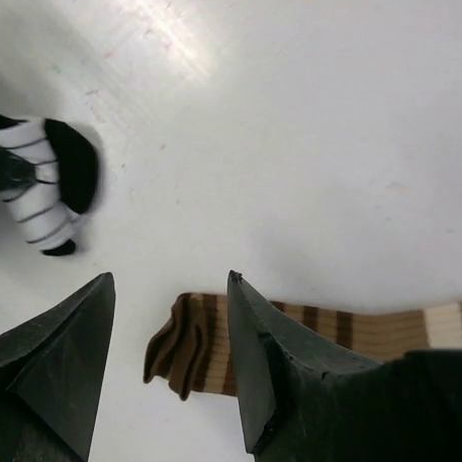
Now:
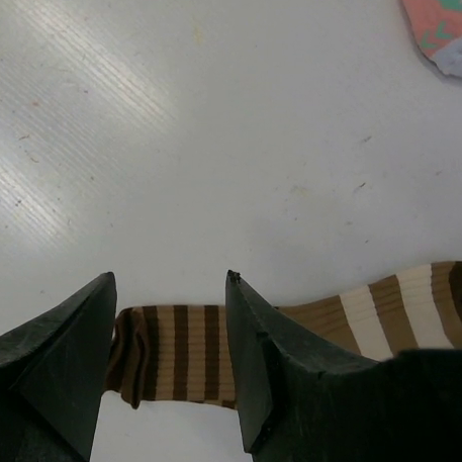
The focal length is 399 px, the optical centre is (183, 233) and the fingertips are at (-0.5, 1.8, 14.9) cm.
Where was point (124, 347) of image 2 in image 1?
[180, 336]
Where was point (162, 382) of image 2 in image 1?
[214, 375]
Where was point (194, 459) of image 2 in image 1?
[236, 455]
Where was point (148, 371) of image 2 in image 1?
[202, 362]
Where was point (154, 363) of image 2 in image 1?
[207, 354]
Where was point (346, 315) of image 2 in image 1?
[427, 333]
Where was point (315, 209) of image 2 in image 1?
[413, 211]
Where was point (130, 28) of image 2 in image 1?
out of view
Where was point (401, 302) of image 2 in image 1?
out of view
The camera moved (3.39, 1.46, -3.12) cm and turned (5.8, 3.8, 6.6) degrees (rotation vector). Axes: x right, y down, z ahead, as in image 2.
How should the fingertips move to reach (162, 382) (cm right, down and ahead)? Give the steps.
In image 1: (214, 375)
Lens distortion: small
Corrected for the turn = (214, 375) rotated by (-5.8, -3.8, -6.6) degrees = (207, 418)
Disparity in x = 207 − 162 = 45 px
Pixels from centre = 207 − 183 = 24 px
Depth = (focal length × move right − pixels from centre × move ahead) ÷ disparity = (399 × 3.39 − 24 × (-3.12)) ÷ 45 = (1352.61 − (-74.88)) ÷ 45 = 1427.49 ÷ 45 = 31.7 cm
Right of the camera = (x − centre x) × depth ÷ focal length = (162 − 183) × 31.7 ÷ 399 = -1.7 cm
Down from the camera = (y − centre y) × depth ÷ focal length = (382 − 233) × 31.7 ÷ 399 = 11.8 cm
Offset = (right, down, depth) − fingertips = (-1.7, 11.8, 31.7) − (-0.5, 1.8, 14.9) = (-1.2, 10.0, 16.8) cm
Between the fingers? no
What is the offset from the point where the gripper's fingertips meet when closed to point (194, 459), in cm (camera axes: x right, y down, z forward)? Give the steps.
In image 1: (236, 455)
Lens distortion: small
Corrected for the turn = (236, 455) rotated by (-5.8, -3.8, -6.6) degrees = (241, 502)
Disparity in x = 241 − 194 = 47 px
Pixels from centre = 241 − 183 = 58 px
Depth = (focal length × move right − pixels from centre × move ahead) ÷ disparity = (399 × 3.39 − 58 × (-3.12)) ÷ 47 = (1352.61 − (-180.96)) ÷ 47 = 1533.57 ÷ 47 = 32.6 cm
Right of the camera ≈ 1.0 cm
Down from the camera ≈ 18.7 cm
Offset = (right, down, depth) − fingertips = (1.0, 18.7, 32.6) − (-0.5, 1.8, 14.9) = (1.5, 16.9, 17.7) cm
Between the fingers? no
